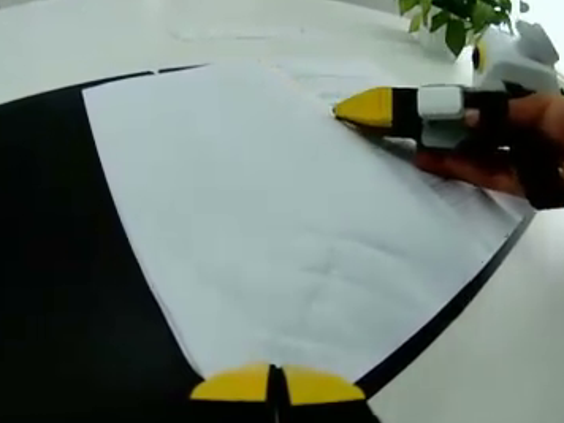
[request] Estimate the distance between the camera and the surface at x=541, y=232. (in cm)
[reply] Depth: 25.2 centimeters.
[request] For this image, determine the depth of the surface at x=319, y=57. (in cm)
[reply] Somewhere near 43.3 centimeters.
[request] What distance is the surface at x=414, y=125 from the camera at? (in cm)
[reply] Depth: 21.7 centimeters.
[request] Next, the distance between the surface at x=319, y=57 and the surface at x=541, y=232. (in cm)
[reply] Approximately 35.7 centimeters.
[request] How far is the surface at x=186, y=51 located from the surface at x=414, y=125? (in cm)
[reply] It comes to 27.9 centimeters.
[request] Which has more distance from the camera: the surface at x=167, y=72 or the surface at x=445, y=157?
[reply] the surface at x=167, y=72
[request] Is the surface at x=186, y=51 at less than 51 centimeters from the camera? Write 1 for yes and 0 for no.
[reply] 1
